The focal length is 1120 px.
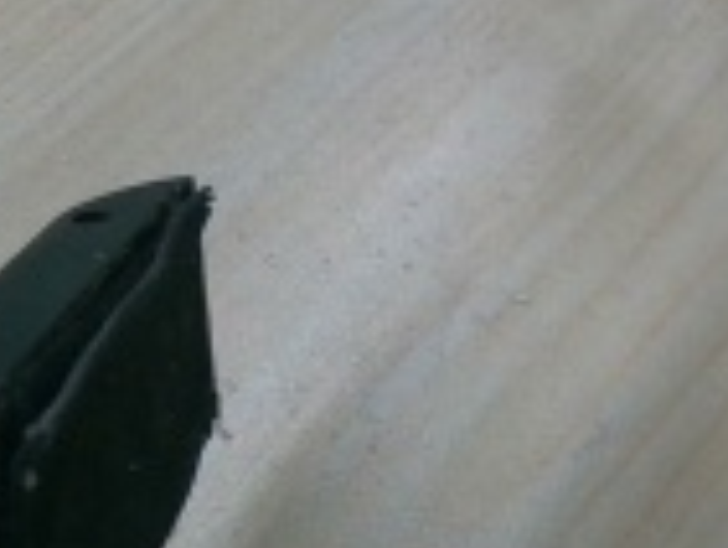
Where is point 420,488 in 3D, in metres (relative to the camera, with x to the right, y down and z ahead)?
(0.007, 0.023, 0.125)

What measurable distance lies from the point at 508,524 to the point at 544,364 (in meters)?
0.02

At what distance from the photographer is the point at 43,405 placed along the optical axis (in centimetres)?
7.2

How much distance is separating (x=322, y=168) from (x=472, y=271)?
2.4 cm

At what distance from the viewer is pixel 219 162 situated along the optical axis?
0.473ft

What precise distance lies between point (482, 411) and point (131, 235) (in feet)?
0.18

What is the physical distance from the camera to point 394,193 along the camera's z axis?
14.1 centimetres

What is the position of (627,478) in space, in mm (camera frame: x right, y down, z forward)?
(30, 23, 124)

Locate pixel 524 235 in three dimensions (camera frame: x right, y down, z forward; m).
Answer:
(0.020, -0.005, 0.138)

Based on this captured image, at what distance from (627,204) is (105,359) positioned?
3.17 inches

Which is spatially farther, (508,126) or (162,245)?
(508,126)

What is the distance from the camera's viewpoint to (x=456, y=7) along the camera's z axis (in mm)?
153

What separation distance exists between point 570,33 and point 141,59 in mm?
58

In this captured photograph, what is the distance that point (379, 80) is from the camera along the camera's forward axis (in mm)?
149

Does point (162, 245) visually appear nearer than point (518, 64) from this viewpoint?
Yes

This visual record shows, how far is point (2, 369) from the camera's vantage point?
7.0 cm

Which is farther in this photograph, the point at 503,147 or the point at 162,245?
the point at 503,147

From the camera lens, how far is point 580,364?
5.13 inches

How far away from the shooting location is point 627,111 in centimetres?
14.5

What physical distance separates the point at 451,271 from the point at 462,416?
18 millimetres

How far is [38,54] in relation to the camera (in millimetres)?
153
